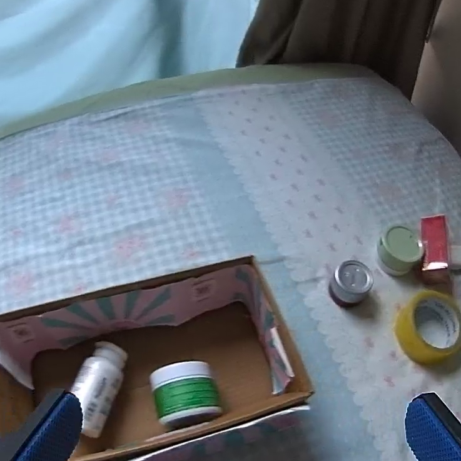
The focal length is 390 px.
In the image, the red carton at column 436, row 246 is, relative to the open cardboard box at column 8, row 396, on the right.
Looking at the image, the silver-lidded tin at column 352, row 282 is positioned relative to the upright green-labelled jar at column 184, row 393 in this vertical direction: up.
Horizontal move in the image needed to bring the white pill bottle at column 102, row 387 to the open cardboard box at column 8, row 396: left.
Along the image's vertical axis, the open cardboard box at column 8, row 396 is displaced from the silver-lidded tin at column 352, row 282 in this direction: down.
The upright green-labelled jar at column 184, row 393, compared to the white pill bottle at column 102, row 387, appears on the right side in the image.
For the pale green jar at column 400, row 249 to be centred across the width of the image, it must move to the left.
To bring the silver-lidded tin at column 352, row 282 to the horizontal middle of the image, push it to the left.
The yellow tape roll at column 405, row 328, compared to the upright green-labelled jar at column 184, row 393, appears on the right side in the image.
